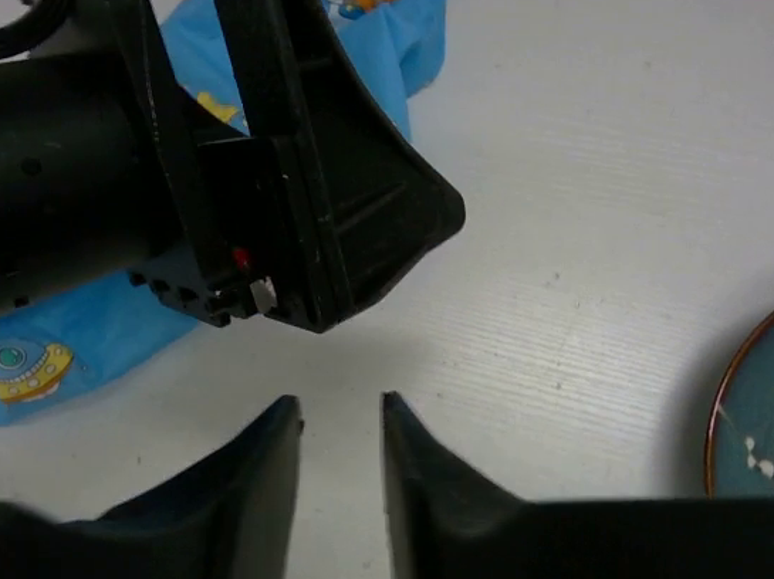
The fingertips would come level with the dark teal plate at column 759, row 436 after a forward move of 0.043 m.
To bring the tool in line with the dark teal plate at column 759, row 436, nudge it right.
